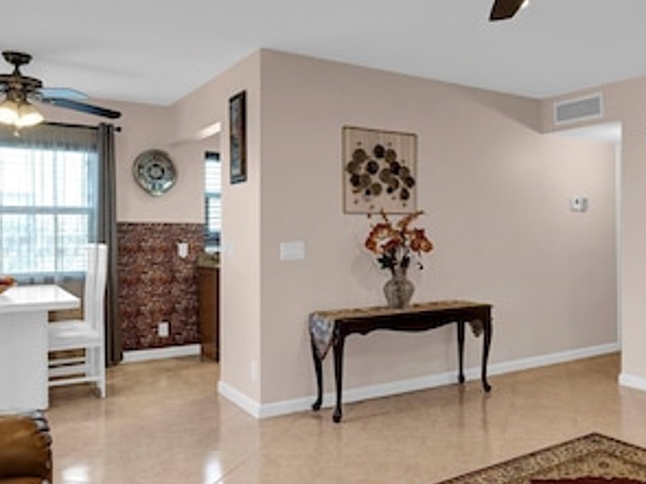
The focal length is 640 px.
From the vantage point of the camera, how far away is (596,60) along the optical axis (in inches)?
172

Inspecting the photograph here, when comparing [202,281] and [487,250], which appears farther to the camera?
[202,281]

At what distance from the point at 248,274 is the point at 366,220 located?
37.0 inches

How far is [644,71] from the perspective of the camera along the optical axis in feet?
15.0

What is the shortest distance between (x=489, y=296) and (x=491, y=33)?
234cm

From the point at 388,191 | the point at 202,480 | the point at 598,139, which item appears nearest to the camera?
the point at 202,480

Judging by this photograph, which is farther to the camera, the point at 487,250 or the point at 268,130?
the point at 487,250

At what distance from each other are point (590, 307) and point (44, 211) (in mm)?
5133

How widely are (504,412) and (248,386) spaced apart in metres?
1.82

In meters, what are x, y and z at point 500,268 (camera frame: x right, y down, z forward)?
(1.57, 0.23, 5.46)

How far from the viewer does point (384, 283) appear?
500 cm

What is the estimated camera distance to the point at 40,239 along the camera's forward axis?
6.50 metres

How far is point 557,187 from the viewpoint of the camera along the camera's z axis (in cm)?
580

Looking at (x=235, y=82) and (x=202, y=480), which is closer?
(x=202, y=480)

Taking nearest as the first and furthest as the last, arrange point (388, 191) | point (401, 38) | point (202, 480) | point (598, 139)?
point (202, 480)
point (401, 38)
point (388, 191)
point (598, 139)

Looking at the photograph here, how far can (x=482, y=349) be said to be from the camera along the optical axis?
5167 mm

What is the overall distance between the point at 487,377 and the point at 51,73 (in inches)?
167

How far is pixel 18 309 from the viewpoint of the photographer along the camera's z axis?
15.9 feet

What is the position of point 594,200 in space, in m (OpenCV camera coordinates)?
(2.71, -0.42, 6.02)

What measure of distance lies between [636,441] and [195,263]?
15.8 feet

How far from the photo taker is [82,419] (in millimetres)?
4891

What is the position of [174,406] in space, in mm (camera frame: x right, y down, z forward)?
(-1016, 1193, 5074)

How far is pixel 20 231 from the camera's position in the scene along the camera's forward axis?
643cm
